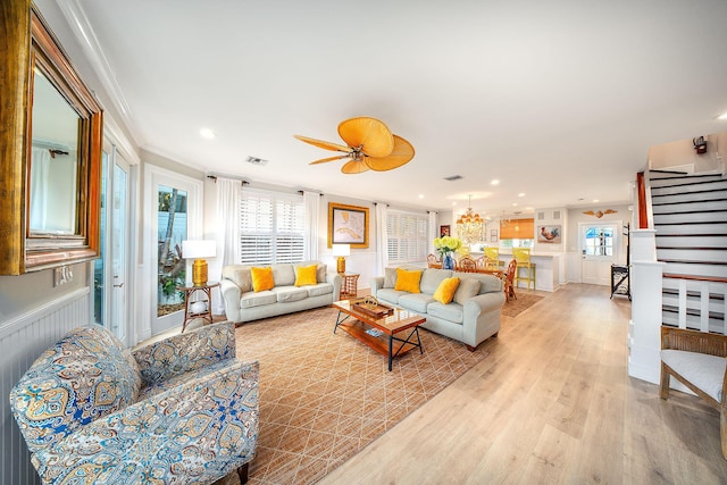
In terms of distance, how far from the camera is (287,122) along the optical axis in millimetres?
2457

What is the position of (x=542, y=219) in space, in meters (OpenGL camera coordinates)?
(5.83, 0.74, -7.78)

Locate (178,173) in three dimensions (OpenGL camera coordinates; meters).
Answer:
(-2.81, 1.06, -3.64)

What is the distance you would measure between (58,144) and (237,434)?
174cm

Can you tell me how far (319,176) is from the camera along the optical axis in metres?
4.48

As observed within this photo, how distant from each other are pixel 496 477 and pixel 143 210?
4.37 m

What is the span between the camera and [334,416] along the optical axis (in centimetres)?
182

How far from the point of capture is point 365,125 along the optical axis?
1.72m

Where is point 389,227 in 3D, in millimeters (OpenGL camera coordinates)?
(785, 454, -7336)

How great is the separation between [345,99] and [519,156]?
2.65 m

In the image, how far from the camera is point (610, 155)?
3221mm

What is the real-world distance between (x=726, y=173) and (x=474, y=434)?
505cm

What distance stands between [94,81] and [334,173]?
2.88 meters

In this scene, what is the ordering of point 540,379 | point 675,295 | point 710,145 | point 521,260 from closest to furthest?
point 540,379 < point 675,295 < point 710,145 < point 521,260

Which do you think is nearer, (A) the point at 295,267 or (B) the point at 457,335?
(B) the point at 457,335

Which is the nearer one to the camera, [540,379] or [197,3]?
[197,3]

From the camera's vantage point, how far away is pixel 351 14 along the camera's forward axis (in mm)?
1276

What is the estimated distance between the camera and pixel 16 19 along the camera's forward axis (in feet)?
2.81

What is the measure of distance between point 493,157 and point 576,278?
677 centimetres

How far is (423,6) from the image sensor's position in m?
1.23

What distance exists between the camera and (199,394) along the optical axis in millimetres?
1157

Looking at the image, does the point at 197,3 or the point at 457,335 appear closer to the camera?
the point at 197,3

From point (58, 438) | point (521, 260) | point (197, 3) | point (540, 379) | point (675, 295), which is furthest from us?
point (521, 260)
